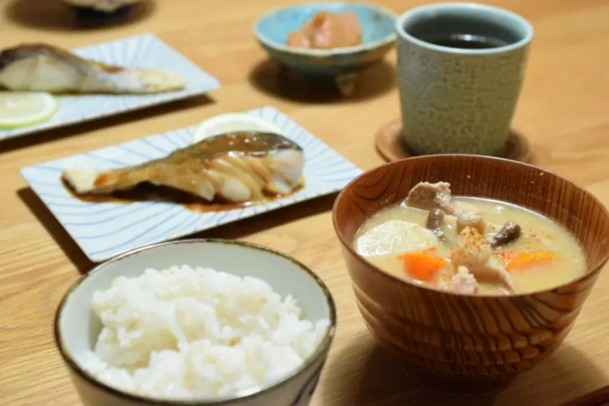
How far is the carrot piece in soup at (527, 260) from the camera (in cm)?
62.9
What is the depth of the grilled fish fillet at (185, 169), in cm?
77.5
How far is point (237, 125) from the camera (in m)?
0.852
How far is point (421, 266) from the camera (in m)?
0.618
